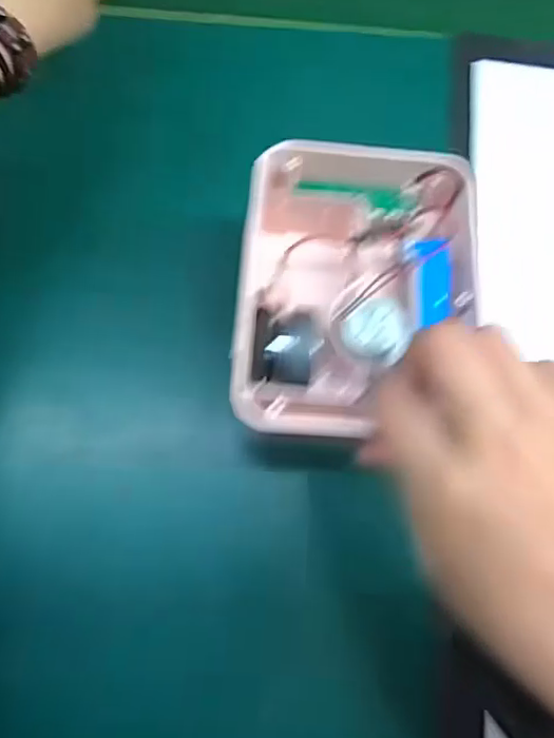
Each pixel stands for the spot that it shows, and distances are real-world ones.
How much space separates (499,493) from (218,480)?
320mm

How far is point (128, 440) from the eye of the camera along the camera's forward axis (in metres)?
0.46

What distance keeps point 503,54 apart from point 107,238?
0.30 metres

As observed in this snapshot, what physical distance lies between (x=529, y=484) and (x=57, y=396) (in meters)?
0.32

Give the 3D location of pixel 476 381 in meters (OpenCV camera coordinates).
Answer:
(0.063, 0.003, 0.202)

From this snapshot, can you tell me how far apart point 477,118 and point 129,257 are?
0.830 feet

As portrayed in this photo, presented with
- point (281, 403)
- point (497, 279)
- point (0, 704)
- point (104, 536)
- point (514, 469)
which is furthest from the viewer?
point (104, 536)

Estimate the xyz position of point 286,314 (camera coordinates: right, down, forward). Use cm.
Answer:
(0.4, -2.4, 25.7)

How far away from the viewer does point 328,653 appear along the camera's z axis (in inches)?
19.49

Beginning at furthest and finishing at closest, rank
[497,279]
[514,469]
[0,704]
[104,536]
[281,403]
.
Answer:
[104,536], [0,704], [497,279], [281,403], [514,469]

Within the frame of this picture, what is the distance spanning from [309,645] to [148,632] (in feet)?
0.39

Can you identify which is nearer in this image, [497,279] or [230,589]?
[497,279]

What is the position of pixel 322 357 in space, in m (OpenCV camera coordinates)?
(0.018, -0.006, 0.251)

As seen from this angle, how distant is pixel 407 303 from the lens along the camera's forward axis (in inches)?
10.73

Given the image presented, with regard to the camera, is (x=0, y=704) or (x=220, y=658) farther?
(x=220, y=658)

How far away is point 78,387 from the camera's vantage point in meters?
0.44

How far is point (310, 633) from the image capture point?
1.634 ft

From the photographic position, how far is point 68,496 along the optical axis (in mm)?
439

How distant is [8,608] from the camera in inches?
16.25

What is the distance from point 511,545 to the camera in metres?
0.20

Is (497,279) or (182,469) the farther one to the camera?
(182,469)

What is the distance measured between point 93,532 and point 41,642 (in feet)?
0.22

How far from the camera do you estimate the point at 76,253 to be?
41.5 centimetres
